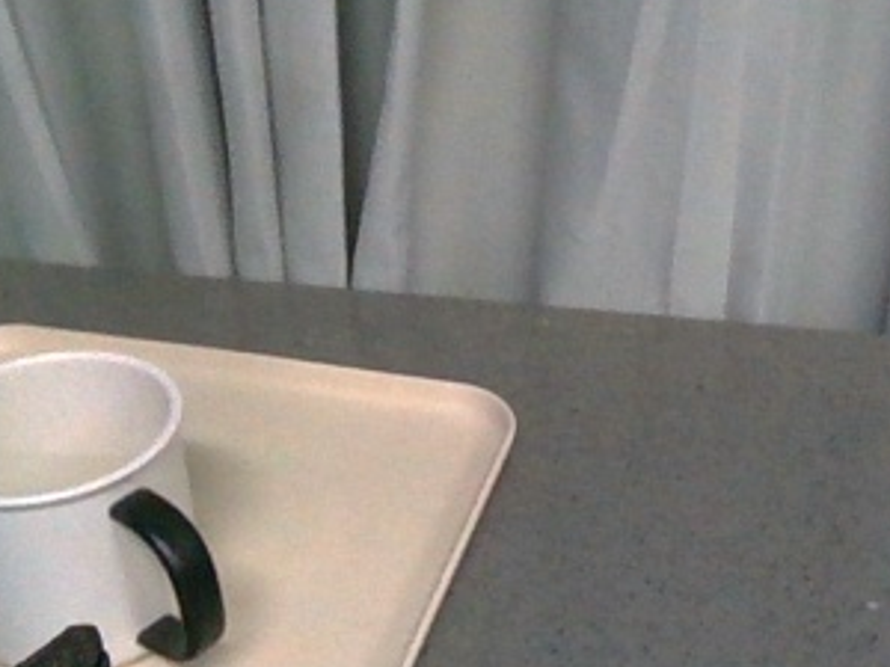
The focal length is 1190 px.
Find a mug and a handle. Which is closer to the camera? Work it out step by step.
Mug: pixel (43, 463), depth ≈ 46.0 cm
Handle: pixel (188, 632), depth ≈ 40.2 cm
Compare the depths: 40.2 < 46.0
Closer: handle
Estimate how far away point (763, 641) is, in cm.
44.6
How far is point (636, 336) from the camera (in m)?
0.655
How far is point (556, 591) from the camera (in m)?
0.469
